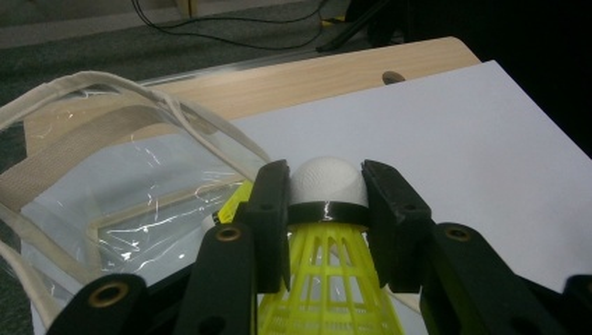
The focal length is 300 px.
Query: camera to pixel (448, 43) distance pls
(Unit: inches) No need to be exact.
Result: That's 26 in.
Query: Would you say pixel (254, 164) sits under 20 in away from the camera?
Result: yes
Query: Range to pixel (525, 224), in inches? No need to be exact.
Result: 17 in from the camera.
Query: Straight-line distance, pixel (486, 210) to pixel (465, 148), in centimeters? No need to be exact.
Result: The distance is about 10 cm.
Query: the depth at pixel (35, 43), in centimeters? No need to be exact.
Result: 120 cm from the camera.
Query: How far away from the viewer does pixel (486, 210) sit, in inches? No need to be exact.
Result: The camera is 17 in from pixel (486, 210).
